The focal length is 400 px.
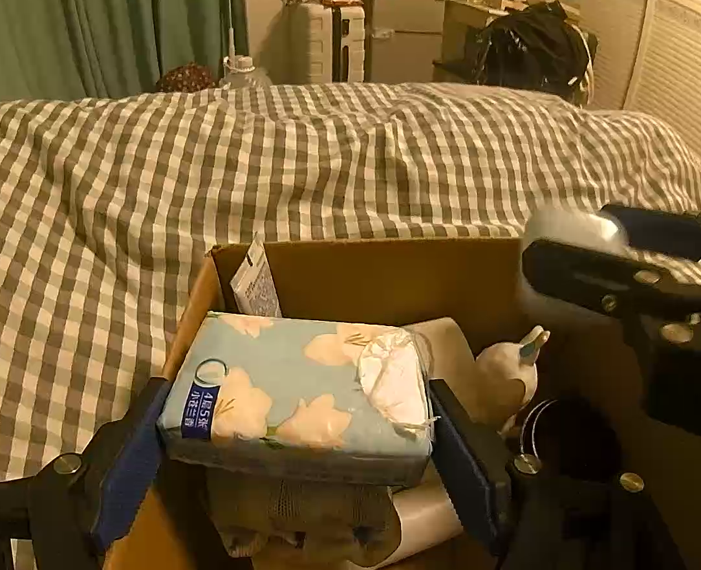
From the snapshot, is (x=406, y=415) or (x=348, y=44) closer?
(x=406, y=415)

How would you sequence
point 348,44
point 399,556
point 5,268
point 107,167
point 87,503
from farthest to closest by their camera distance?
point 348,44 > point 107,167 > point 5,268 > point 399,556 > point 87,503

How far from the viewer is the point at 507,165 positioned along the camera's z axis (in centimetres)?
34.7

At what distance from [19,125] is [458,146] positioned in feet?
1.255

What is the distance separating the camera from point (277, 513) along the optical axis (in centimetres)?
11.6

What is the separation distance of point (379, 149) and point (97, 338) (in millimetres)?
262

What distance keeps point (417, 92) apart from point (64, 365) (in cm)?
44.9

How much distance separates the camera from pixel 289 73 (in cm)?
195.4

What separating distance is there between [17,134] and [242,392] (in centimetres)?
29.9

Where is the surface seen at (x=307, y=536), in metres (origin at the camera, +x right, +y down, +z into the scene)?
(-0.012, 0.089, 0.119)

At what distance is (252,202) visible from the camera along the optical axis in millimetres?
284

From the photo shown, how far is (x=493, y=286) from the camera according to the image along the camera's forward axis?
0.196 metres

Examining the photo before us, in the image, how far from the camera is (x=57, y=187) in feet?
0.745

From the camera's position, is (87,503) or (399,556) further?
(399,556)

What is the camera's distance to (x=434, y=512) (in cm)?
15.9

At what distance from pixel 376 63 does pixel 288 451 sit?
1.974 m

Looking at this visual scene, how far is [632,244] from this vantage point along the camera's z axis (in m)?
0.140

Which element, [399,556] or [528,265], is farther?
[399,556]

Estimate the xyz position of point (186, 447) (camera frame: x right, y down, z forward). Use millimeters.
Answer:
(-42, 43, 92)

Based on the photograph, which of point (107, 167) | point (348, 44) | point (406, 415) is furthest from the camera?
point (348, 44)

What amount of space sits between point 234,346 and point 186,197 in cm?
19.5

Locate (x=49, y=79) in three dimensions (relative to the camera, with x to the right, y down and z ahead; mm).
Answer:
(-1239, -884, 1152)

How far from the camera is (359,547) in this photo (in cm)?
11.8
